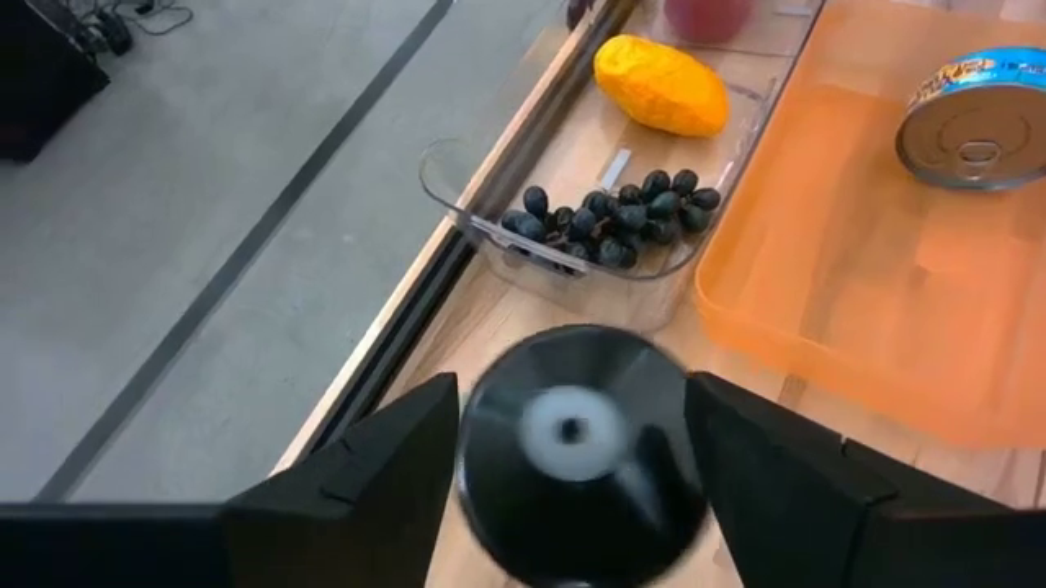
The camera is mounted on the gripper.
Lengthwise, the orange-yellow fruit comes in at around 10.5 cm.
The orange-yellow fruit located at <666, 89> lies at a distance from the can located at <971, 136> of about 18.8 cm.
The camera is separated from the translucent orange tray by 33.8 cm.
